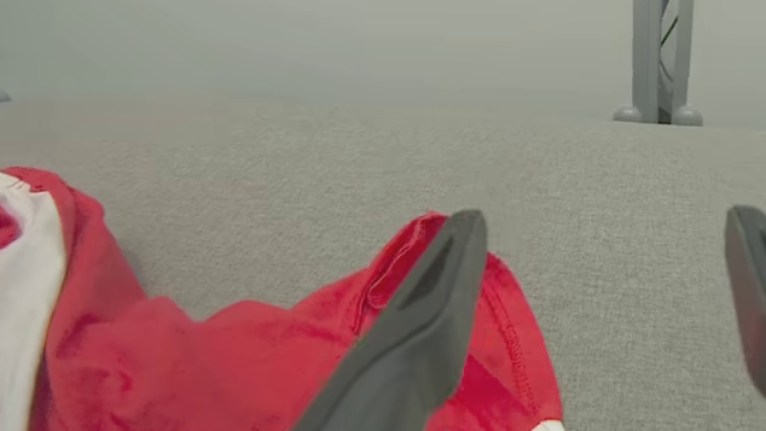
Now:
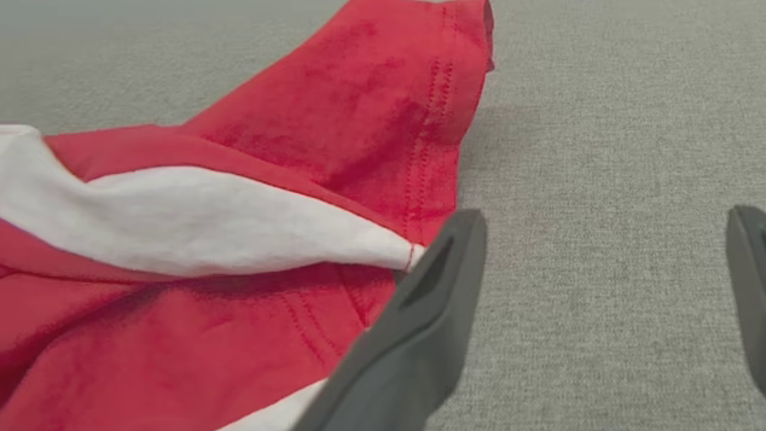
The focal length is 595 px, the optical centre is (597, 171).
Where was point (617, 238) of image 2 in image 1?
[742, 373]
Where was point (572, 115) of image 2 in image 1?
[696, 252]
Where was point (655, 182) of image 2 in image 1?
out of view
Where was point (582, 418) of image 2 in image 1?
out of view
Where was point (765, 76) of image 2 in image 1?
out of view
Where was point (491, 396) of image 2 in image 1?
out of view
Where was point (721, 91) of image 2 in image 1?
out of view
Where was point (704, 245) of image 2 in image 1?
out of view
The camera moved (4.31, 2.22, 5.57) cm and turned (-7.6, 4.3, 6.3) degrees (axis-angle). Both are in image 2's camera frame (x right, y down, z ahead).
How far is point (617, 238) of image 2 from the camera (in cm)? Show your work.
Same point in image 1: (742, 373)
Lens distortion: small
Without the rotation = (742, 373) rotated by (7.6, -4.3, -6.3) degrees = (707, 272)
Parallax in x = 707 − 617 = 90 px
Pixels from centre = 707 − 597 = 110 px
Depth = (focal length × move right − pixels from centre × move ahead) ÷ parallax = (595 × 4.31 − 110 × 5.57) ÷ 90 = (2564.45 − 612.7) ÷ 90 = 1951.75 ÷ 90 = 21.7 cm
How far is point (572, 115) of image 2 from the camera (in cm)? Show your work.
Same point in image 1: (696, 252)
Lens distortion: small
Without the rotation = (696, 252) rotated by (7.6, -4.3, -6.3) degrees = (654, 164)
Parallax in x = 654 − 572 = 82 px
Pixels from centre = 654 − 597 = 57 px
Depth = (focal length × move right − pixels from centre × move ahead) ÷ parallax = (595 × 4.31 − 57 × 5.57) ÷ 82 = (2564.45 − 317.49) ÷ 82 = 2246.96 ÷ 82 = 27.4 cm
